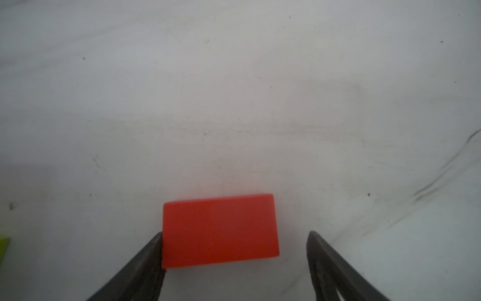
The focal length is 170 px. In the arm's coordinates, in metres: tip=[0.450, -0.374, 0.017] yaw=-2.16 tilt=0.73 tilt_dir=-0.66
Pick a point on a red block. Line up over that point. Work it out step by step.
Red block: pixel (220, 230)
Going straight down, the gripper lands at: (236, 243)
Gap right in the image ≈ -0.009 m
Gap up in the image ≈ 0.008 m
Image right, in the arm's axes = (cos(yaw), sin(yaw)) = (cos(-2.16), sin(-2.16)) = (-0.556, -0.831)
Image up, in the arm's axes = (-sin(yaw), cos(yaw)) = (0.831, -0.556)
Move = gap right * image right + gap up * image up = -0.009 * (-0.556, -0.831) + 0.008 * (0.831, -0.556) = (0.012, 0.003) m
Goal = tip + move = (0.450, -0.374) + (0.012, 0.003) = (0.462, -0.371) m
Distance to move = sqrt(0.012^2 + 0.003^2) = 0.012 m
Lined up before moving (within 0.02 m)? 0.012 < 0.02, so yes
